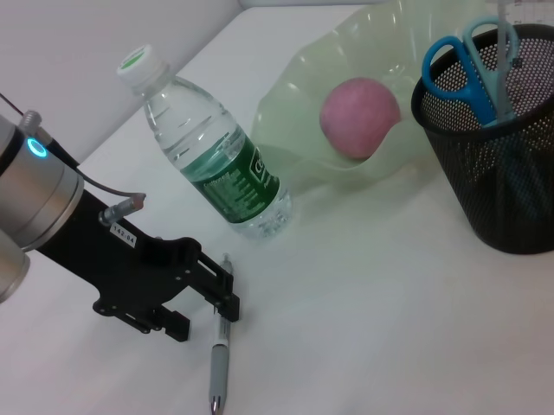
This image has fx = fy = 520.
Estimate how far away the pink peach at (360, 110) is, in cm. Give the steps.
Physical size ≈ 6.4 cm
Opposite edges: (332, 146), (383, 84)
Size in the image = √((383 − 332)² + (146 − 84)²) = 80 px
Distance from the camera = focal length × physical size ÷ size in the image = 520 × 6.4 ÷ 80 = 41.6 cm
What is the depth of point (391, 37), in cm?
48.8
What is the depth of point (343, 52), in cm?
50.6
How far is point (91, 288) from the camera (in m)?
0.551
